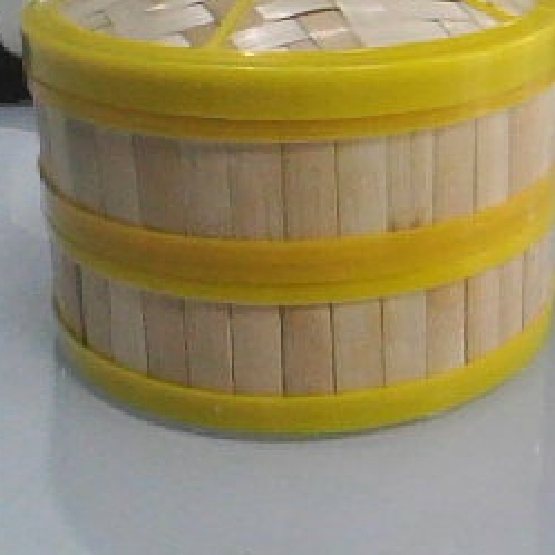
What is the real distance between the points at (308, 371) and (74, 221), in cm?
10.3
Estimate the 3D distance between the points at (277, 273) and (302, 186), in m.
0.032
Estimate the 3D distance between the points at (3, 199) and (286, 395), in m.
0.293
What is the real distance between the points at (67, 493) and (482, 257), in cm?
16.8
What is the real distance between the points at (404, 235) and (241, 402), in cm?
8.5
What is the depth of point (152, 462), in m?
0.393
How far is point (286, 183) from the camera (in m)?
0.365
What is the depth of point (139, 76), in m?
0.359
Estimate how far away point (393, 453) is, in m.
0.399
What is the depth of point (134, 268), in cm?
39.1
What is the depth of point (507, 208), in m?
0.404
